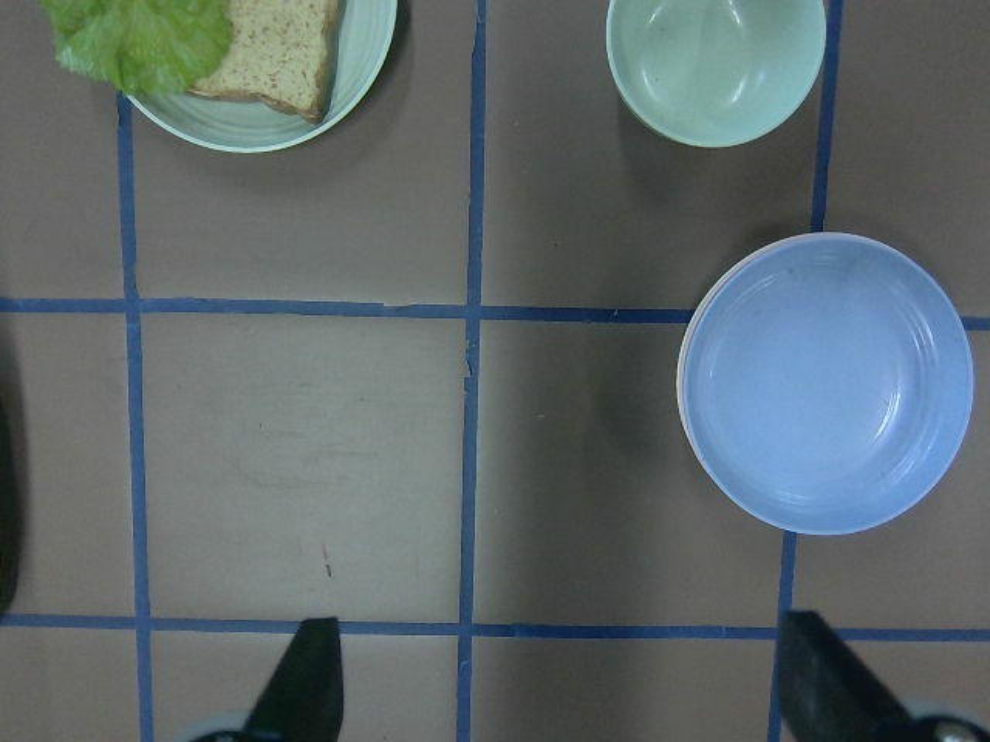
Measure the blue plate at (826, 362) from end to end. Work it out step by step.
True size ≈ 20.0 cm
Edge pixels: (722, 487), (931, 279)
Size in the image = √((931 − 722)² + (487 − 279)²) = 295 px
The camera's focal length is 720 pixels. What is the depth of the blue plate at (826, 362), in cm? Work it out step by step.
Depth = focal length × true size / size in the image = 720 × 20.0 / 295 = 48.8 cm
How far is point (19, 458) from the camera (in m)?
0.520
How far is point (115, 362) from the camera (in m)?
0.512
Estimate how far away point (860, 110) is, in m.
0.498
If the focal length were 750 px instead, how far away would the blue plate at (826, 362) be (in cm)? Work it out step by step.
Depth = focal length × true size / size in the image = 750 × 20.0 / 295 = 50.8 cm
